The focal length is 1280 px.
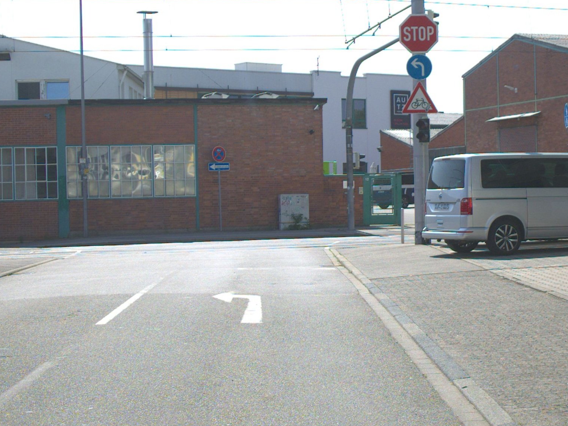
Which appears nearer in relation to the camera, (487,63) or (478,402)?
(478,402)

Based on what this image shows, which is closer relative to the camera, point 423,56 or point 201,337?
point 201,337

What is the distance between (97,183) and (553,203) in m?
26.4

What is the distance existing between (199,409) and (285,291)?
10033 millimetres

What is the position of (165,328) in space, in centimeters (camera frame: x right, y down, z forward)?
(-128, 123, 1373)

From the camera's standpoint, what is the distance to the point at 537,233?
24091 millimetres

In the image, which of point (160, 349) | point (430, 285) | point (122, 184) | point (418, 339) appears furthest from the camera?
point (122, 184)

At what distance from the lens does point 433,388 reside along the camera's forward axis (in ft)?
32.0

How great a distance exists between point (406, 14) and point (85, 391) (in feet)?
68.5

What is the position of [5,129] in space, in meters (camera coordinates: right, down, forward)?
(-10.40, -3.10, 47.73)

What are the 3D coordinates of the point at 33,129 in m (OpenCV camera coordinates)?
(-9.34, -3.08, 47.81)

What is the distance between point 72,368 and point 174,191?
38.0 m

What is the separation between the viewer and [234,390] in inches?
379

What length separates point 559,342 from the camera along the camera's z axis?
1172 cm

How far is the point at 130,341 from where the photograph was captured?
12547mm

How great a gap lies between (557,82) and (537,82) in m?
2.00

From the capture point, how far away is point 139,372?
1055 centimetres

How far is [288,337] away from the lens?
509 inches

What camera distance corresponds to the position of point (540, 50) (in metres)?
65.0

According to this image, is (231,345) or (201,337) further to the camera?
(201,337)

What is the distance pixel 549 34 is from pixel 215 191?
24.8m

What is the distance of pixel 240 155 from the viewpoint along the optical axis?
49216 millimetres

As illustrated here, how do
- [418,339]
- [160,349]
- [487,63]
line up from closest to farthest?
1. [160,349]
2. [418,339]
3. [487,63]
